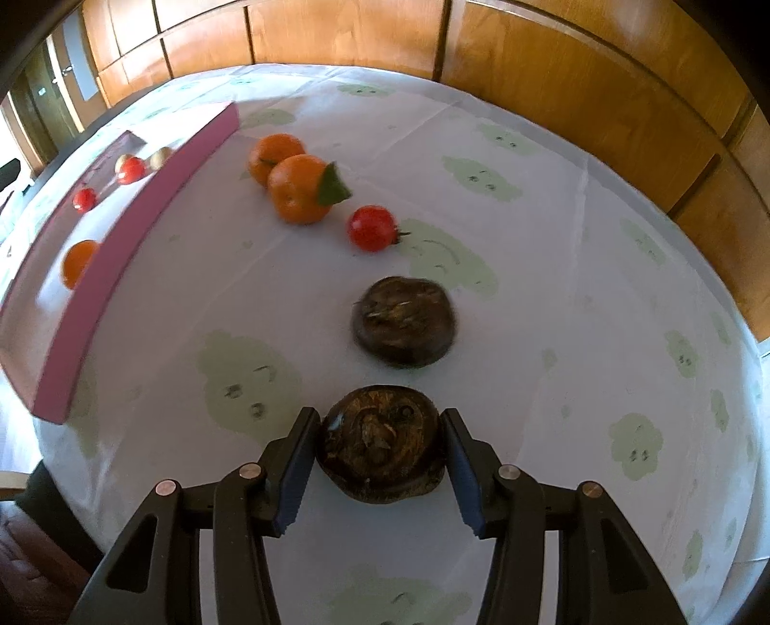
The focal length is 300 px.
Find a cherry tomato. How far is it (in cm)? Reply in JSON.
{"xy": [373, 229], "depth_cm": 14.6}
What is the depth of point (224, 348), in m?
0.132
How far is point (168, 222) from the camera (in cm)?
16.1
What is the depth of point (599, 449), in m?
0.126
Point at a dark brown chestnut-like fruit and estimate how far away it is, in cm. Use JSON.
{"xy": [380, 445], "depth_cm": 9.6}
